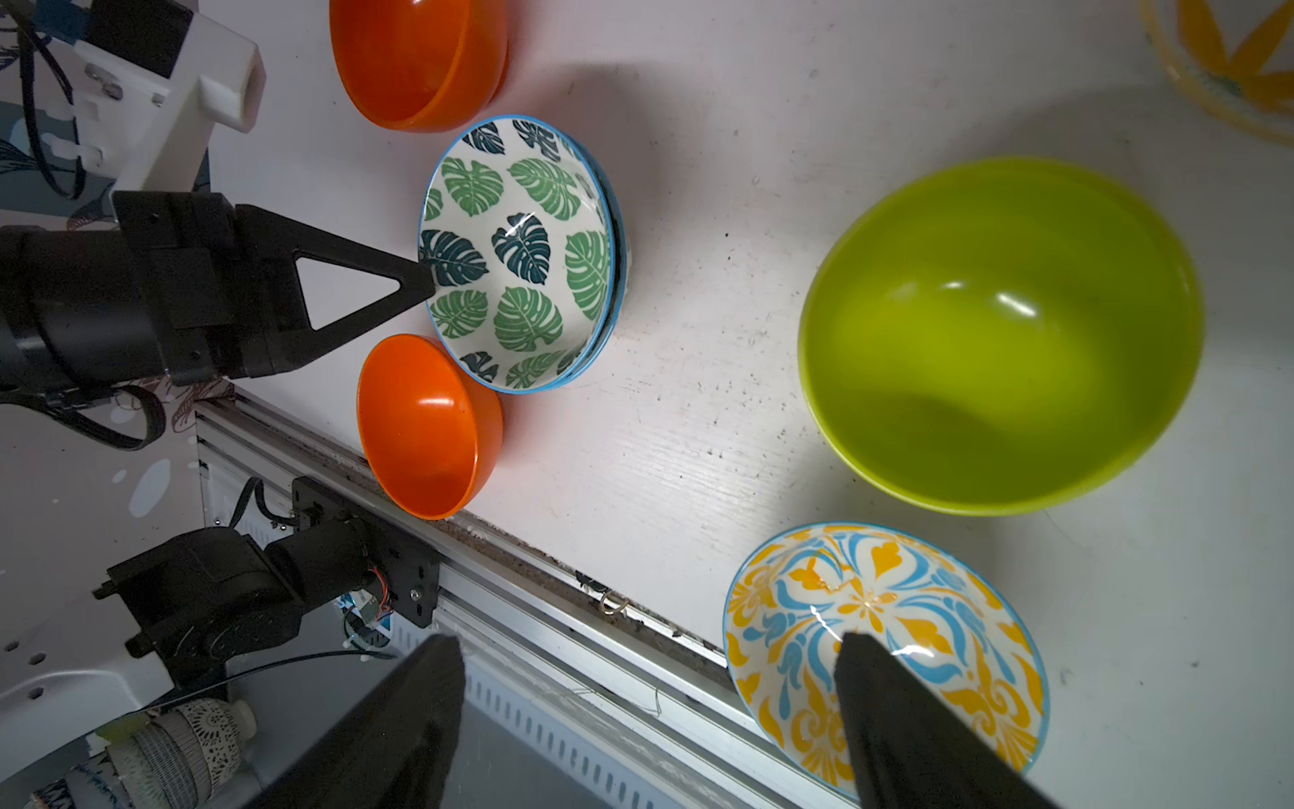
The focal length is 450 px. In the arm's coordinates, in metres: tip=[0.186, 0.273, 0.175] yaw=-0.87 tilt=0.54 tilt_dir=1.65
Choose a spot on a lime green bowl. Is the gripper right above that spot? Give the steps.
Lime green bowl: at (1004, 321)
Where the gripper would land: (788, 456)
Gap right in the picture: about 0.084 m
Gap up in the picture: about 0.067 m
Picture right, in the arm's axes = (cos(yaw), sin(yaw)) = (cos(-0.87), sin(-0.87)) = (0.645, -0.764)
Picture up, in the arm's axes = (-sin(yaw), cos(yaw)) = (0.764, 0.645)
Move = gap right * picture right + gap up * picture up = 0.084 * (0.645, -0.764) + 0.067 * (0.764, 0.645) = (0.105, -0.021) m
Goal = tip + move = (0.186, 0.273) + (0.105, -0.021) = (0.291, 0.252) m
Distance to move = sqrt(0.105^2 + (-0.021)^2) = 0.107 m
Lined up (within 0.02 m)? 0.107 >= 0.02, so no
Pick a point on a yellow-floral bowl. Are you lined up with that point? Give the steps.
Yellow-floral bowl: at (833, 580)
Where the gripper would land: (788, 456)
Gap right in the picture: about 0.027 m
Gap up in the picture: about -0.057 m
Picture right, in the arm's axes = (cos(yaw), sin(yaw)) = (cos(-0.87), sin(-0.87)) = (0.645, -0.764)
Picture up, in the arm's axes = (-sin(yaw), cos(yaw)) = (0.764, 0.645)
Move = gap right * picture right + gap up * picture up = 0.027 * (0.645, -0.764) + (-0.057) * (0.764, 0.645) = (-0.026, -0.057) m
Goal = tip + move = (0.186, 0.273) + (-0.026, -0.057) = (0.160, 0.216) m
Distance to move = sqrt((-0.026)^2 + (-0.057)^2) = 0.063 m
Lined up (within 0.02 m)? 0.063 >= 0.02, so no
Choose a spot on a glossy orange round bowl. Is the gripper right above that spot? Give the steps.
Glossy orange round bowl: at (420, 54)
Where the gripper would land: (788, 456)
Gap right in the picture: about -0.220 m
Gap up in the picture: about 0.215 m
Picture right, in the arm's axes = (cos(yaw), sin(yaw)) = (cos(-0.87), sin(-0.87)) = (0.645, -0.764)
Picture up, in the arm's axes = (-sin(yaw), cos(yaw)) = (0.764, 0.645)
Move = gap right * picture right + gap up * picture up = -0.220 * (0.645, -0.764) + 0.215 * (0.764, 0.645) = (0.022, 0.307) m
Goal = tip + move = (0.186, 0.273) + (0.022, 0.307) = (0.208, 0.580) m
Distance to move = sqrt(0.022^2 + 0.307^2) = 0.308 m
Lined up (within 0.02 m)? 0.308 >= 0.02, so no
